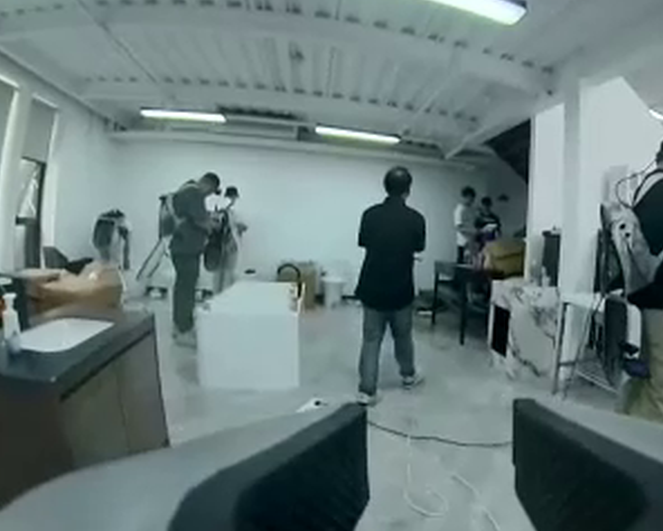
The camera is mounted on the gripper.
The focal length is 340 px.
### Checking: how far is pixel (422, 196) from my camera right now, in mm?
It's 4944 mm away.

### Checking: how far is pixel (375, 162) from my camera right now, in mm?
It's 4788 mm away.

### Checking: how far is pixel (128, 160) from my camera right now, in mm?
It's 4633 mm away.

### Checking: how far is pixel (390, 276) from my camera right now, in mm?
It's 2116 mm away.

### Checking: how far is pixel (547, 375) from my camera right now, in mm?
It's 2368 mm away.

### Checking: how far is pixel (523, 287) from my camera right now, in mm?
It's 2400 mm away.

